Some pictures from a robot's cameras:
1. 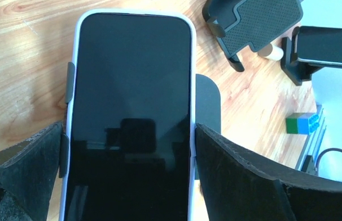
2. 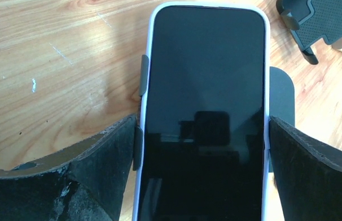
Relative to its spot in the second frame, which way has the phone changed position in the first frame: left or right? left
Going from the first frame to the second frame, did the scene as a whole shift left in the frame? no
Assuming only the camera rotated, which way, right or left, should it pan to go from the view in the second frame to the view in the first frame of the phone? right
